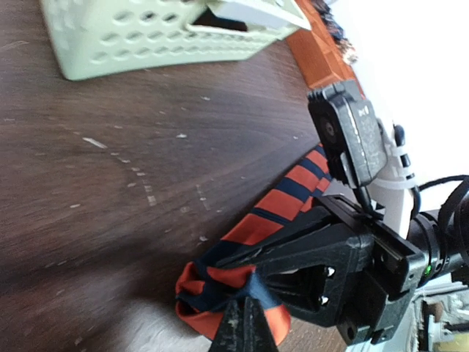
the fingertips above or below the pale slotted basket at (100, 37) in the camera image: Below.
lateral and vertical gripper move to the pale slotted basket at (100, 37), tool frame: Left 7 cm / up 11 cm.
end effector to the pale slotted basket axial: 4 cm.
